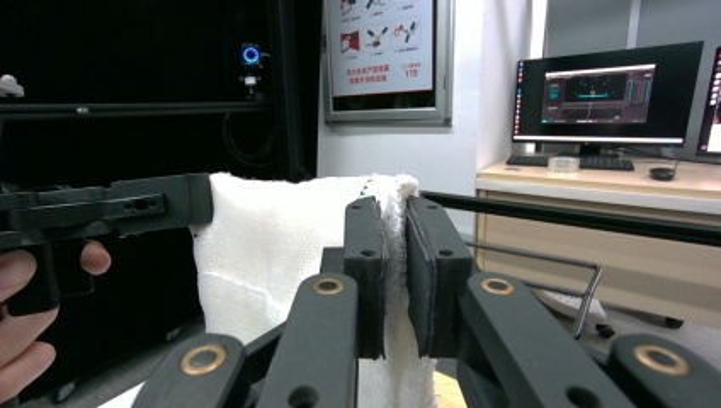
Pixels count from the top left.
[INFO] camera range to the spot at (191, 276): 5.4 feet
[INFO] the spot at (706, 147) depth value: 4.2 feet
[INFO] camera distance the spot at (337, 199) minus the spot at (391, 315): 0.1 feet
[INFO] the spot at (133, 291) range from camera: 4.8 feet
